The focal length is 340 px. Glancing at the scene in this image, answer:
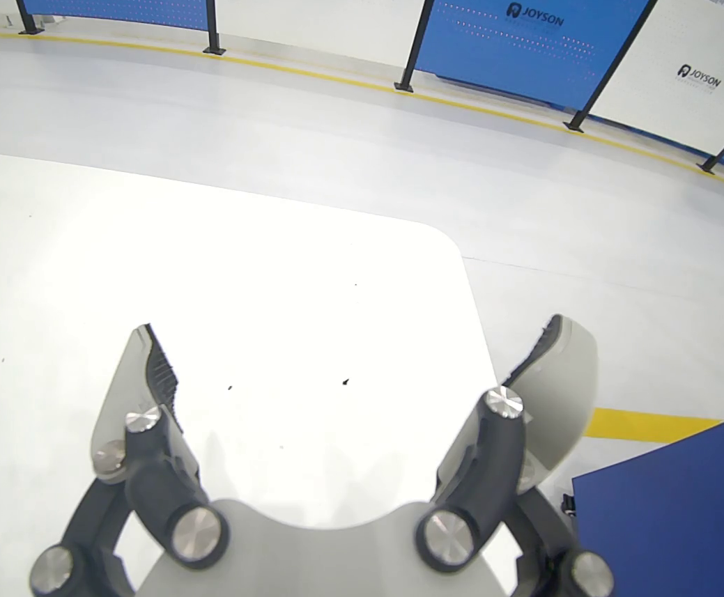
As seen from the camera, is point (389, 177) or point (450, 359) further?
point (389, 177)

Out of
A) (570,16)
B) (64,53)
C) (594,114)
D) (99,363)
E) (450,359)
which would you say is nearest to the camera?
(99,363)

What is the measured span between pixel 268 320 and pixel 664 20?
354.3 centimetres

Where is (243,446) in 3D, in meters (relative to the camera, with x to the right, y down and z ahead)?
(-0.086, 0.106, 0.225)

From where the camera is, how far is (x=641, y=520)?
0.637 m

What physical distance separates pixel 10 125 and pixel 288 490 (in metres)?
2.236

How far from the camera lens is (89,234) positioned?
31.2 cm

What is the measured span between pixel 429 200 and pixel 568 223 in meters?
0.811

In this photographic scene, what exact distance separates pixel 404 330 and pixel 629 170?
311.8cm

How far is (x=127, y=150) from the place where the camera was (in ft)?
4.682

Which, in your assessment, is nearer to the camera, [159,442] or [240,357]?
[159,442]

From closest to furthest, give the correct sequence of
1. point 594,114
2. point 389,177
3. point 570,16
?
point 389,177 < point 570,16 < point 594,114

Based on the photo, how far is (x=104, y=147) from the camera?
1.409 metres

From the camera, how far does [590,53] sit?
7.906ft

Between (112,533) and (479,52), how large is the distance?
307.7cm

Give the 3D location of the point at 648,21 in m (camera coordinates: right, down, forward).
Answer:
(2.002, -1.927, 2.260)

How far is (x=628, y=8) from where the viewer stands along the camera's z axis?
2.186m

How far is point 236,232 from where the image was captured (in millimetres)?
361

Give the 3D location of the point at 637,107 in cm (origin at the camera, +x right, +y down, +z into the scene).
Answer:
(221.8, -153.8, 271.5)

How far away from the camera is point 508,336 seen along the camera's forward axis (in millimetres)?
1268

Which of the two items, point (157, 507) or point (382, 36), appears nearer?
point (157, 507)

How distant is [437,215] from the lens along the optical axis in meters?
1.610

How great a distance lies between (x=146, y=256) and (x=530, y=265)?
5.155ft
